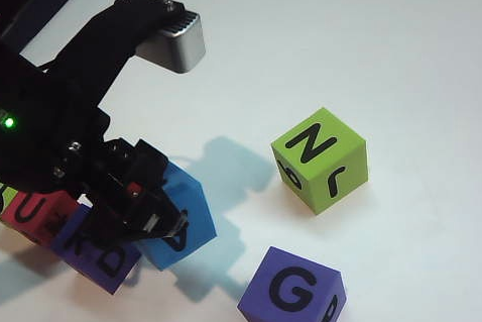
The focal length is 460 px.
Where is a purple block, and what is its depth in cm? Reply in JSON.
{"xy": [292, 301], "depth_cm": 29.7}
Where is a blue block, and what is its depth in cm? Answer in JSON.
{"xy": [183, 189], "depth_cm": 30.1}
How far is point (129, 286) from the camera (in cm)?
40.9
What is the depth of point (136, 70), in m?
0.56
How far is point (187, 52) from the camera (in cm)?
24.3
